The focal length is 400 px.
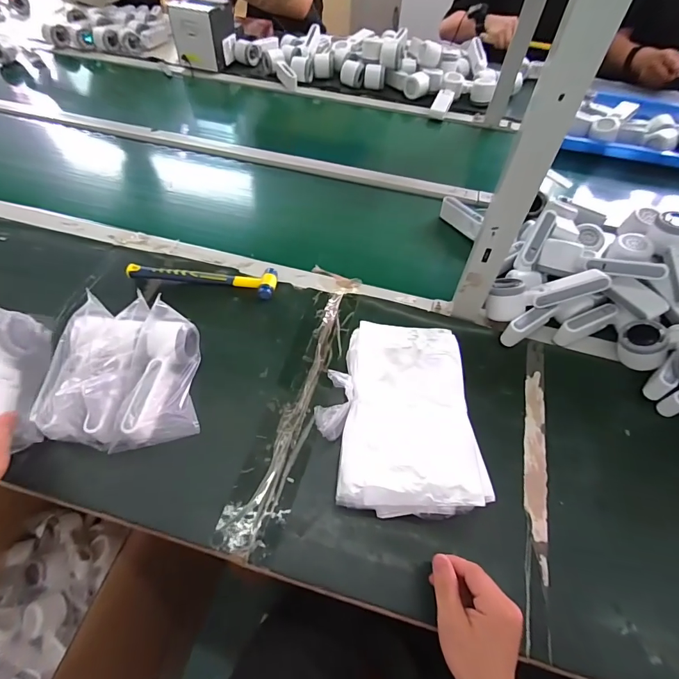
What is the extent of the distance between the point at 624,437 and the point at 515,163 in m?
0.419

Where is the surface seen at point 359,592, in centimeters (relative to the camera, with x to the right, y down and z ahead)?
(2.1, 27.0, 42.4)

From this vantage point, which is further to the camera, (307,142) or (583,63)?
(307,142)

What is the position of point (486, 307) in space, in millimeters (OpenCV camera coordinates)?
(232, -51, 628)

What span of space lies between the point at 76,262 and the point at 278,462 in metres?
0.515

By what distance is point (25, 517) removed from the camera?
0.835 metres

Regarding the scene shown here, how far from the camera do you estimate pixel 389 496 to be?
43.9 centimetres

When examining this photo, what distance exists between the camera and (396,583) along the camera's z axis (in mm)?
425

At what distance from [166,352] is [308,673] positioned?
450 millimetres

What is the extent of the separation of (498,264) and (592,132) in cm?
67.6

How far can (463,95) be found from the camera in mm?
1110

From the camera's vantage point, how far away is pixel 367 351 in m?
0.526

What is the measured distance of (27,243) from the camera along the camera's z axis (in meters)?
0.710

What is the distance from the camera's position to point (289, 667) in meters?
0.506

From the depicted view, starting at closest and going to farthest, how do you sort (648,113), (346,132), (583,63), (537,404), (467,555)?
(583,63)
(467,555)
(537,404)
(648,113)
(346,132)

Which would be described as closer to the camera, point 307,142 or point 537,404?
point 537,404

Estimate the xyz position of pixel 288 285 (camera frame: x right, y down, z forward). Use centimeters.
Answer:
(-8.6, -9.1, 66.9)

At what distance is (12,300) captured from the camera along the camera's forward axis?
0.650m

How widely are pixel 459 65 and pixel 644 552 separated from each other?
122.7 cm

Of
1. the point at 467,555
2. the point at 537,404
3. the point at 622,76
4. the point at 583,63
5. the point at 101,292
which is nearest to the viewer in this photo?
the point at 583,63

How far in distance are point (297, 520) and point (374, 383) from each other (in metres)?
0.185

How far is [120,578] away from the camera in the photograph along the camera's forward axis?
0.567 meters

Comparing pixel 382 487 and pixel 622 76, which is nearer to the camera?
pixel 382 487
